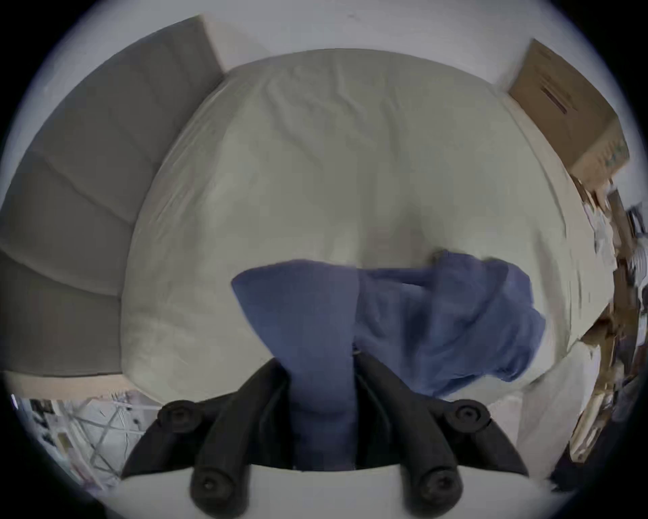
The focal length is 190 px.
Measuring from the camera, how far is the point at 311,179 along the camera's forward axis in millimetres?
272

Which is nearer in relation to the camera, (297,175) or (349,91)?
(297,175)

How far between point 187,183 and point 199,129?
215mm

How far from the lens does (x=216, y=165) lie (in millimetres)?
310

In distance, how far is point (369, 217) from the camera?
247 mm

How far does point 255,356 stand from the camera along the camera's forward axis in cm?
21.6

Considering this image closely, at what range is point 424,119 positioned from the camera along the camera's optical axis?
11.70 inches

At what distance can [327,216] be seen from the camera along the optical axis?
254 millimetres

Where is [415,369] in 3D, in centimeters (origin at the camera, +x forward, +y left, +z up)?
(17.3, -10.1, -12.0)

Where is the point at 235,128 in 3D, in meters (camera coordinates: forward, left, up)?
(0.338, 0.201, 0.297)

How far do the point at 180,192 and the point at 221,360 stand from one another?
0.330 meters

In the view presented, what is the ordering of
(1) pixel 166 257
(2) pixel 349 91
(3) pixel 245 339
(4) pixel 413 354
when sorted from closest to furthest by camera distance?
(4) pixel 413 354
(3) pixel 245 339
(1) pixel 166 257
(2) pixel 349 91

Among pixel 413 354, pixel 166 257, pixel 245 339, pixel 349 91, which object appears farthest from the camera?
pixel 349 91

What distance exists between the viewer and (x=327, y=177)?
0.271 m

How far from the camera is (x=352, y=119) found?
0.306 metres

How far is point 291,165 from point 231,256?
171mm

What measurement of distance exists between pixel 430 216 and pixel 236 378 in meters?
0.348

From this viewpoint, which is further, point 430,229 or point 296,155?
point 296,155

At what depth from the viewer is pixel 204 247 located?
0.263m

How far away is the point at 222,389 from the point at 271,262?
200mm

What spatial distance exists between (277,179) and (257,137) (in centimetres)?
13.6

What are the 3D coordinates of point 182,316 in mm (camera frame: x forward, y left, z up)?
(239, 222, -88)

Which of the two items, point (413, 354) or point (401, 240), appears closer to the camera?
point (413, 354)
